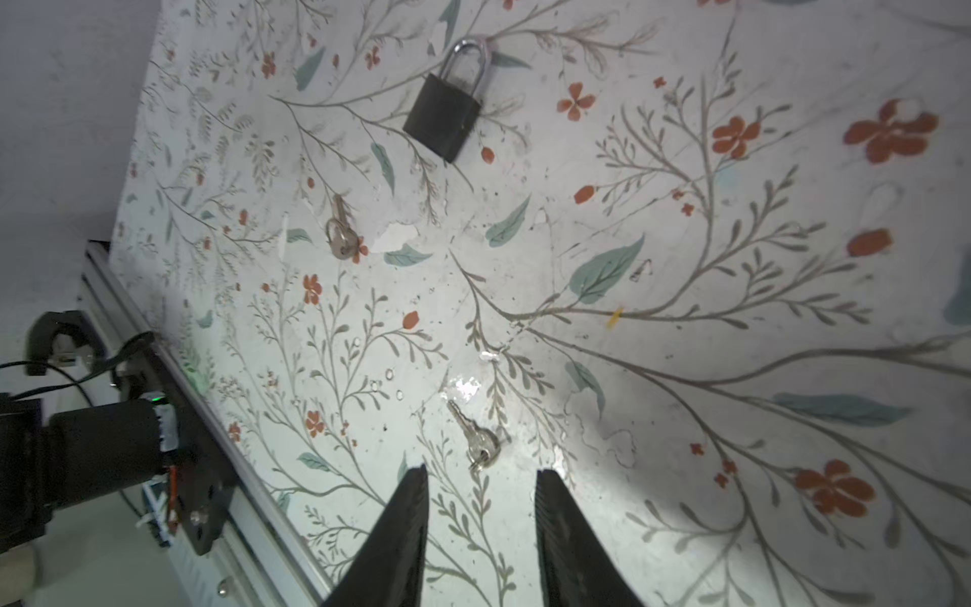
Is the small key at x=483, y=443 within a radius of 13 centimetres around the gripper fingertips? Yes.
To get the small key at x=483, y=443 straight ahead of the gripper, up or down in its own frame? Down.
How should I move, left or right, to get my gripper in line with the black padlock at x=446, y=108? Left.
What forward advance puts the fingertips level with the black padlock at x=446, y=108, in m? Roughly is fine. 0.11 metres.
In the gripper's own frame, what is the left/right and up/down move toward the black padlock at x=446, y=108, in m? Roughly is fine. Left by 0.01 metres, then up by 0.09 metres.
